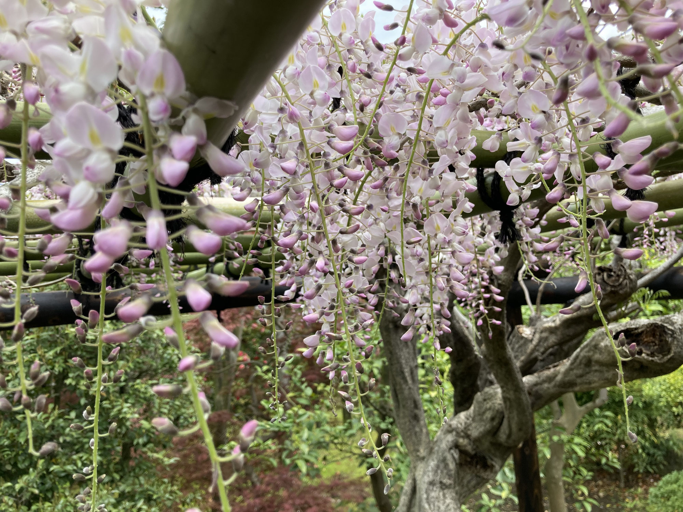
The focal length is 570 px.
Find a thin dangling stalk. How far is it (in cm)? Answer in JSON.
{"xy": [22, 252], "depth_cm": 30.7}
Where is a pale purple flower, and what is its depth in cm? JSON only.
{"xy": [92, 127], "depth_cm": 23.0}
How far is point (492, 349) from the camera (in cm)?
115.7
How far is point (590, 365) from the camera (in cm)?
122.9
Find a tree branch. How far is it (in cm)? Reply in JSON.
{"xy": [404, 386], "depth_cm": 159.6}
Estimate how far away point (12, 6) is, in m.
0.26
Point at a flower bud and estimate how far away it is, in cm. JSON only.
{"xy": [123, 333], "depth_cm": 24.9}
